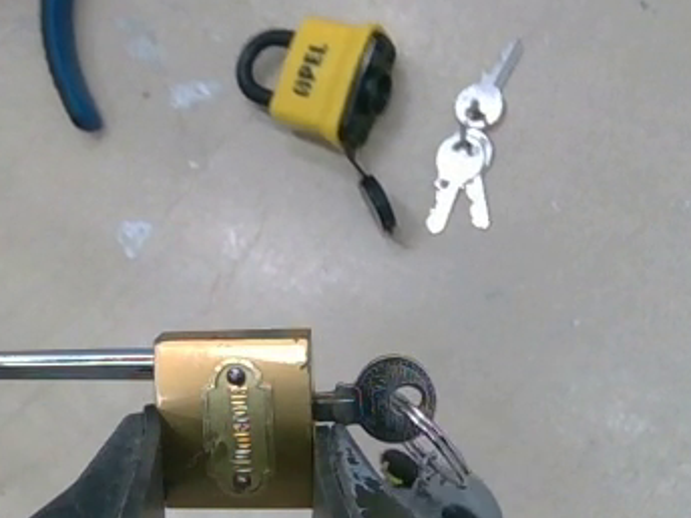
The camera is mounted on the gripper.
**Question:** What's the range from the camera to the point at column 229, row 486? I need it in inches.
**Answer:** 5.5 in

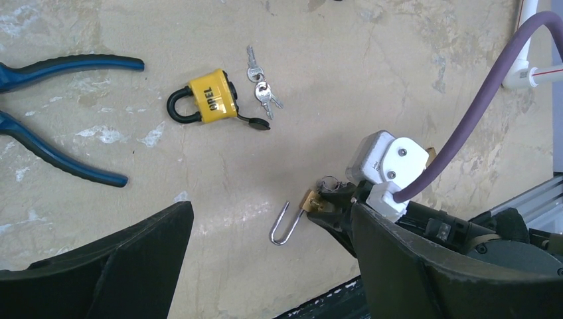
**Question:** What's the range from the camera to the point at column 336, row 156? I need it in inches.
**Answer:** 14.9 in

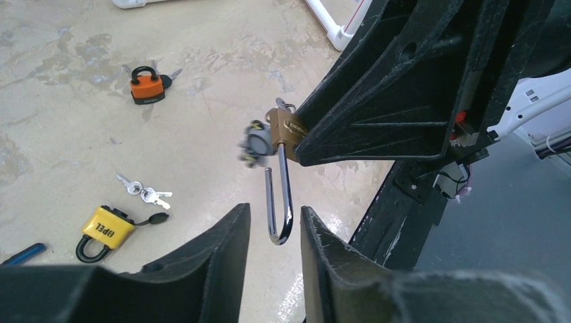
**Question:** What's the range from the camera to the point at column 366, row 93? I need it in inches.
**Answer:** 5.5 in

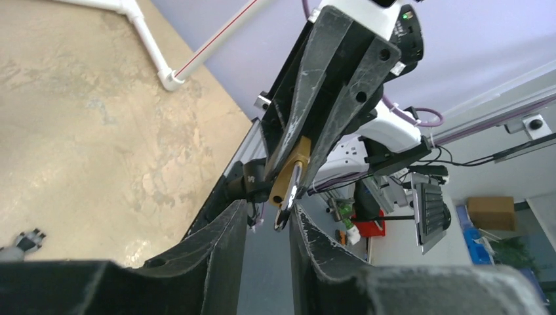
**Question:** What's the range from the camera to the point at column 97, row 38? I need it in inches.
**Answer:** 22.0 in

